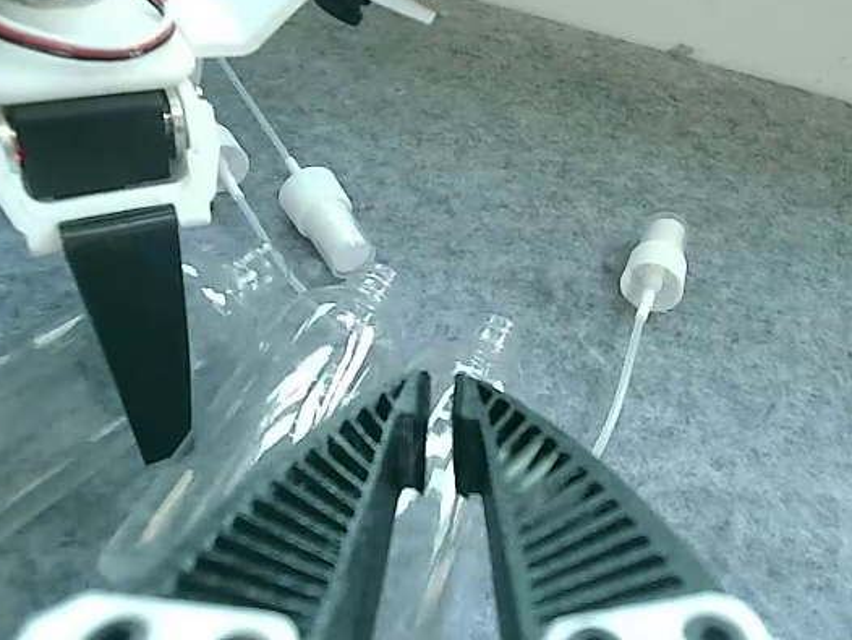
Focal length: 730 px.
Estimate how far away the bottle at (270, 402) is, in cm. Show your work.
Physical size ≈ 11.1 cm
Opposite edges: (105, 546), (388, 300)
Apparent size = √((388 - 105)² + (546 - 300)²) = 375 px
Depth = focal length · physical size / apparent size = 730 · 11.1 / 375 = 21.6 cm
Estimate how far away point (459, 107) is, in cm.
35.4
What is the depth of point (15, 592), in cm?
17.6
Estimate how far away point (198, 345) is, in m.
0.23
